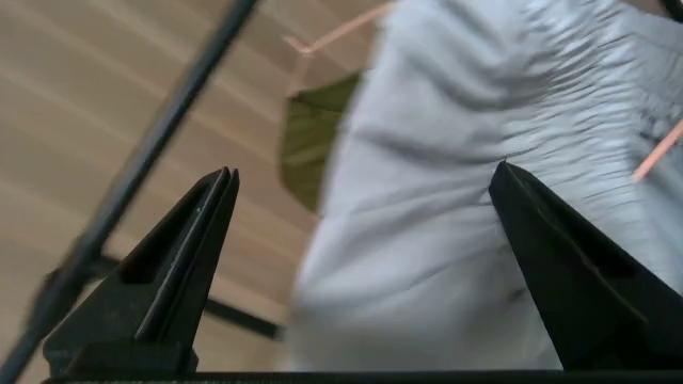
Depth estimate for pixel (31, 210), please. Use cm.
Pixel (31, 210) sits about 56.1 centimeters away.
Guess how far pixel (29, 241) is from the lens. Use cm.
Maybe 56.8 centimeters.
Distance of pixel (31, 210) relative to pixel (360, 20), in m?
0.653 meters
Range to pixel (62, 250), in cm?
Roughly 58.4 centimeters from the viewpoint.
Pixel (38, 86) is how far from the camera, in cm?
Roughly 53.8 centimeters.
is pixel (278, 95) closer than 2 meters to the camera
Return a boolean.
True
